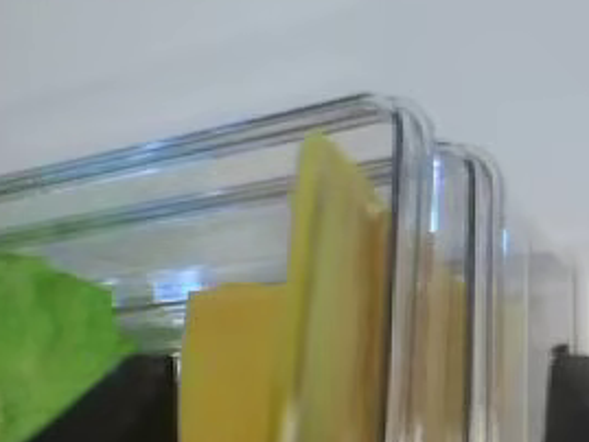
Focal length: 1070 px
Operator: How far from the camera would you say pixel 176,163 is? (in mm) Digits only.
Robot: 202
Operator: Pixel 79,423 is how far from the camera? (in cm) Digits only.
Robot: 9.9
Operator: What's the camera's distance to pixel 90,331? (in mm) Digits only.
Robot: 253
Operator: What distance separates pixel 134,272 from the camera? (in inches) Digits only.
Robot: 9.8
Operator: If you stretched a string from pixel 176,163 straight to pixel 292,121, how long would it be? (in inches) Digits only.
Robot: 1.3
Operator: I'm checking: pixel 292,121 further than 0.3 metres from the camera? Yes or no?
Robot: No
